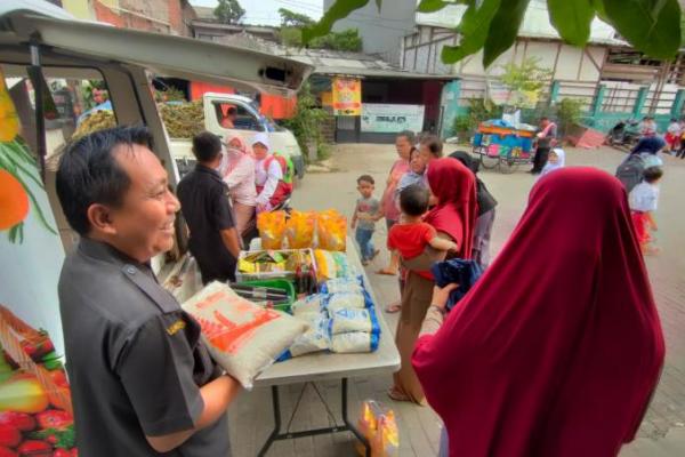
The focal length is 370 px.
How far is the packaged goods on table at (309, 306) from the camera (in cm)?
199.2
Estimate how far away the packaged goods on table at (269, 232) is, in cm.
281.2
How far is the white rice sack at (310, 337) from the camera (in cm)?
177.1
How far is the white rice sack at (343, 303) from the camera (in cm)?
198.9
